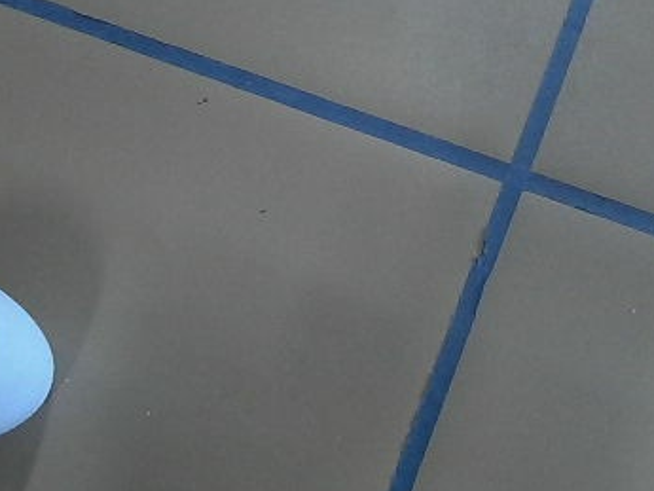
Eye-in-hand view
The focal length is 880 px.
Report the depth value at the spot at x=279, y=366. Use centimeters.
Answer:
41.3 centimeters from the camera.
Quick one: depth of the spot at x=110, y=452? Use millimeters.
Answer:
Approximately 406 millimeters.
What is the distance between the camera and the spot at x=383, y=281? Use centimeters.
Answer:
Estimated at 42.1 centimeters.
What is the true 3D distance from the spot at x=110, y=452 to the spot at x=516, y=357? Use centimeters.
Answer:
19.6 centimeters or so.
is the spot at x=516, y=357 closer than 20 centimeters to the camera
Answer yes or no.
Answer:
no
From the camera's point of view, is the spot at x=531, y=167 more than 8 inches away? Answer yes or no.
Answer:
yes
